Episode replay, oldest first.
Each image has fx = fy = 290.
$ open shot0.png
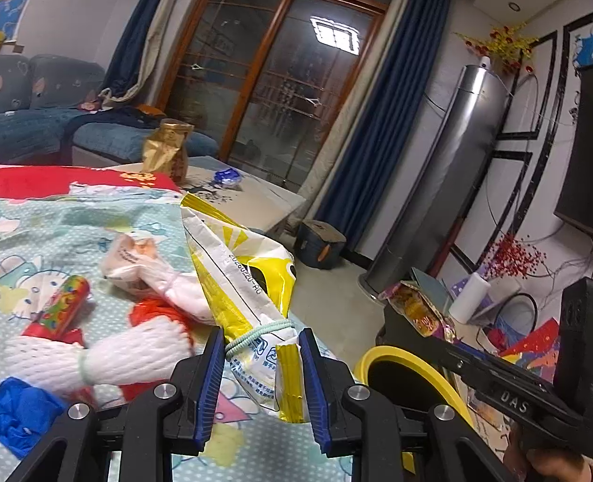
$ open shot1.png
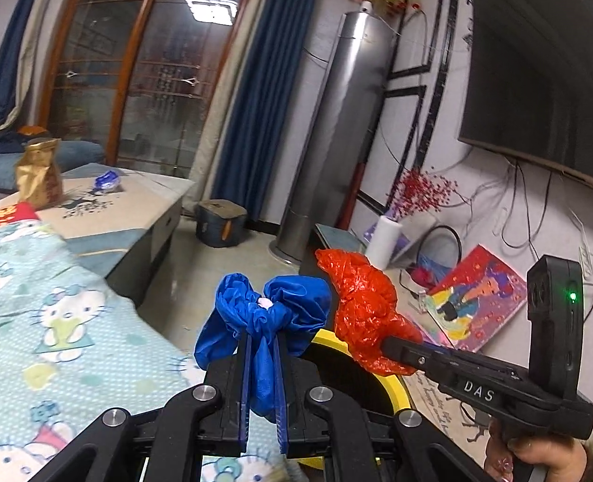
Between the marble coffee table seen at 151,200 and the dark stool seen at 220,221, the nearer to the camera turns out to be the marble coffee table.
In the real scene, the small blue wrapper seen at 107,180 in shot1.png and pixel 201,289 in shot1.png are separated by sixty-nine centimetres, point to point.
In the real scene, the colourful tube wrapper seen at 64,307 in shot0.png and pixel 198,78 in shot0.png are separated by two hundred seventy-two centimetres, point to point.
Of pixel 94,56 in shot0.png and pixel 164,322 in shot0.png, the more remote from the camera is pixel 94,56 in shot0.png.
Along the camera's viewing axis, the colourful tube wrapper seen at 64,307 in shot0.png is eighteen centimetres out.
